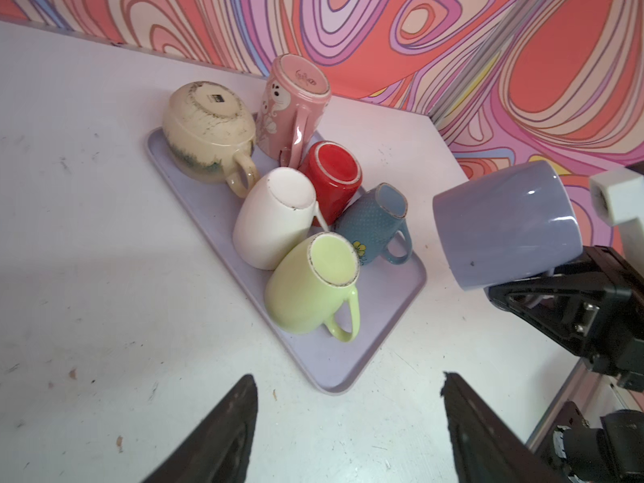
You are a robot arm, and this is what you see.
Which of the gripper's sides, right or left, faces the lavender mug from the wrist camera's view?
right

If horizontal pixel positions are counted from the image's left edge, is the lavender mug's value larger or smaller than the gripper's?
larger

